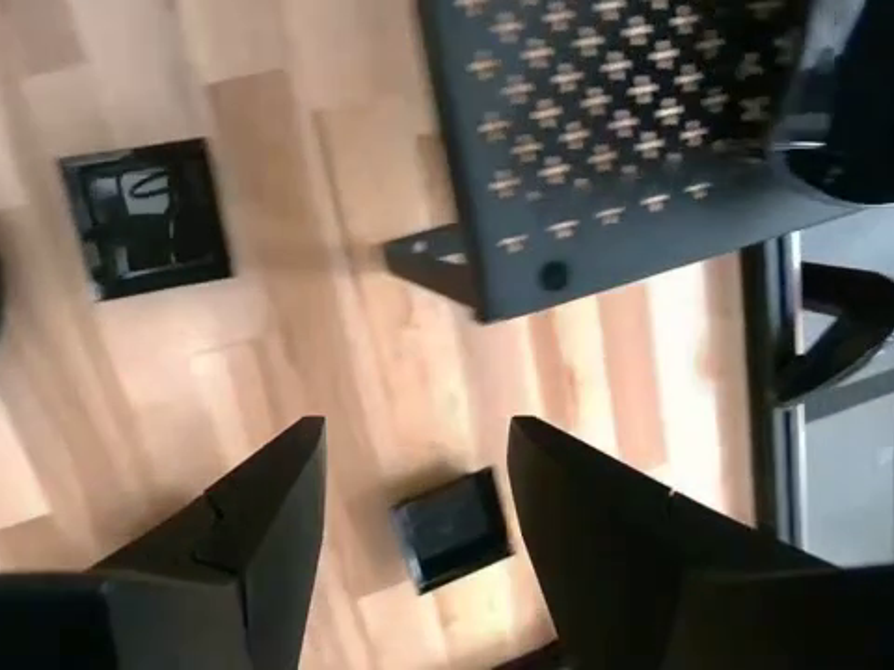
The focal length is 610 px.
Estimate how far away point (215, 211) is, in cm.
27.0
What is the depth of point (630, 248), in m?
0.185
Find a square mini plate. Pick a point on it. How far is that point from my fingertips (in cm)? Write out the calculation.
Where the fingertips would meet: at (426, 437), depth: about 10.9 cm
Square mini plate: at (140, 188), depth: about 26.1 cm
Forward = object depth - fingertip depth = 26.1 - 10.9 = 15.2 cm
Right of the fingertips: about -10.9 cm
Down from the fingertips: about -8.1 cm
Straight-line distance = sqrt(forward^2 + right^2 + down^2) = sqrt(15.2^2 + (-10.9)^2 + (-8.1)^2) = 20.4 cm
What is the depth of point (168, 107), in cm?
26.3
